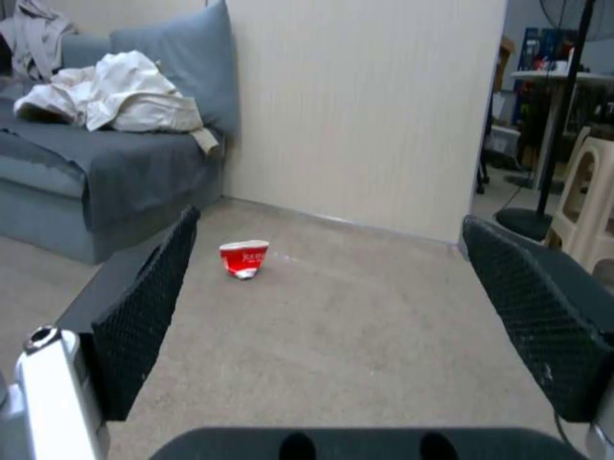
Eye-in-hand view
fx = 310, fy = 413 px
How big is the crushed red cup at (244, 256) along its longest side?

13.4 centimetres.

